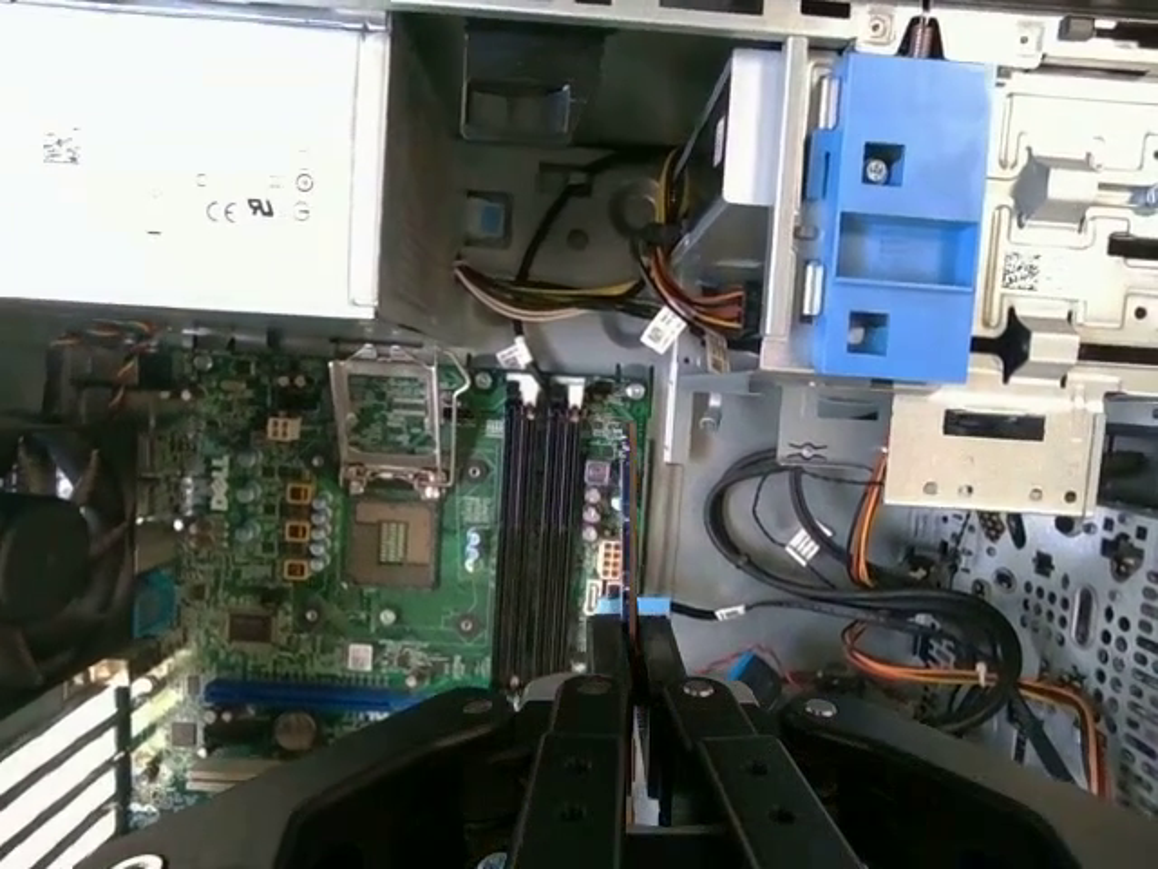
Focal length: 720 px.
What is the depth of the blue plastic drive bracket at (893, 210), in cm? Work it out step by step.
Actual span ≈ 8.1 cm
Edge pixels: (880, 377), (906, 59)
Span in the image = √((906 - 880)² + (377 - 59)²) = 319 px
Distance from the camera = focal length × actual span / span in the image = 720 × 8.1 / 319 = 18.3 cm
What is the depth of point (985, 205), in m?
0.193
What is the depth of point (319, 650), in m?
0.348
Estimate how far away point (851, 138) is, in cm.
18.1
